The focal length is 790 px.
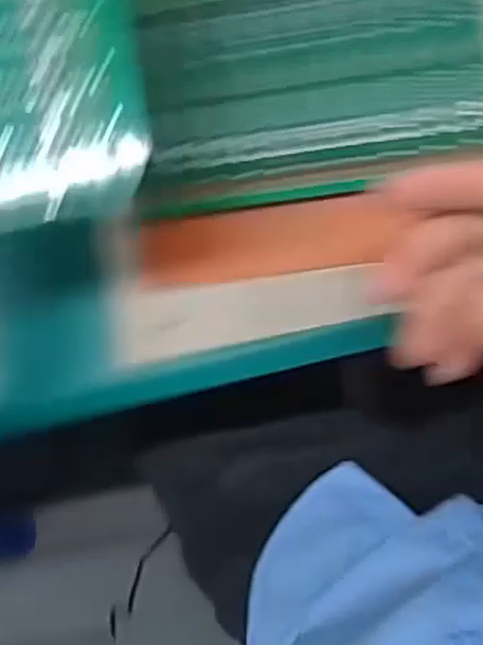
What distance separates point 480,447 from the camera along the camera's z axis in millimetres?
518

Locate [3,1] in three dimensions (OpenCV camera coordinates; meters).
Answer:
(-0.071, -0.095, 0.232)

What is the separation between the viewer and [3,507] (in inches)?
38.91

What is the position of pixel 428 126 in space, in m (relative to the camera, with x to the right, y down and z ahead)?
(0.082, -0.086, 0.344)

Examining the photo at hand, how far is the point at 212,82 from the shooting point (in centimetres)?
35.2

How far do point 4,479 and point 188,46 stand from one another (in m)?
0.750

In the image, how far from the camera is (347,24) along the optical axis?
1.139ft

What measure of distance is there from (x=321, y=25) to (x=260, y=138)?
0.187 ft

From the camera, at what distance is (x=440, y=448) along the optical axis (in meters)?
0.532

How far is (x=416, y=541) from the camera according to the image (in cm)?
45.4

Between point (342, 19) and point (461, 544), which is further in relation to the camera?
point (461, 544)

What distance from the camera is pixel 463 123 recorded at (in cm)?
34.2

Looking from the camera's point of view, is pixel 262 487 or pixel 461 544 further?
pixel 262 487

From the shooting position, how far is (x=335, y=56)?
0.347 metres

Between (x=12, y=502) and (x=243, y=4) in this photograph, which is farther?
(x=12, y=502)

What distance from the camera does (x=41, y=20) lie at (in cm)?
23.3

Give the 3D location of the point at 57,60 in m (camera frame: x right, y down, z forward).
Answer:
(-0.055, -0.079, 0.236)

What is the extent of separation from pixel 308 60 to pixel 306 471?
0.306 meters

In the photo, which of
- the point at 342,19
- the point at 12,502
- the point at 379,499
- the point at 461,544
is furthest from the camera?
the point at 12,502

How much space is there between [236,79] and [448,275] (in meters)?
0.139

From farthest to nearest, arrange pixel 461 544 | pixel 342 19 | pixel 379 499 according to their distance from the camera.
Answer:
1. pixel 379 499
2. pixel 461 544
3. pixel 342 19

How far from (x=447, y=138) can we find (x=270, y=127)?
0.255ft

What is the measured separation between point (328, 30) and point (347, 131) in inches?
1.83
